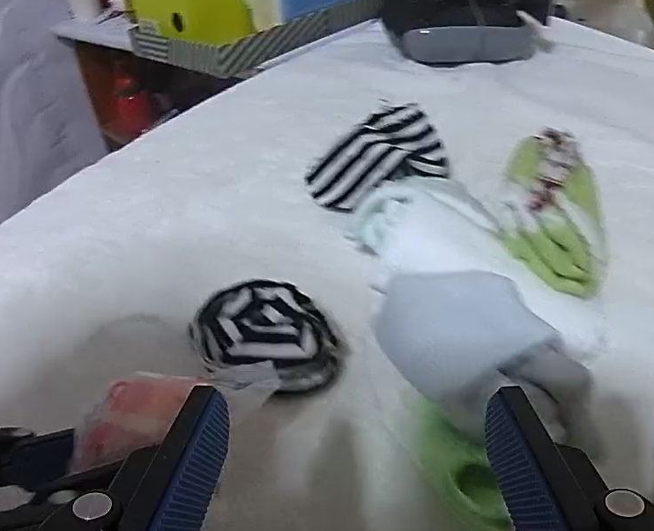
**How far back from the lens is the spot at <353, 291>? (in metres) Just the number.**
0.269

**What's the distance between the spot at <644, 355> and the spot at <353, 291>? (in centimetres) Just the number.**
14.5

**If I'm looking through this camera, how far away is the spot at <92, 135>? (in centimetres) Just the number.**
113.1

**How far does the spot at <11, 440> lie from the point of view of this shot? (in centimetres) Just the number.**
15.6

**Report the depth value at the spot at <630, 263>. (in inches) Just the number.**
10.1

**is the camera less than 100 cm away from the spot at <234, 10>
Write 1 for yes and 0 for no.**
1

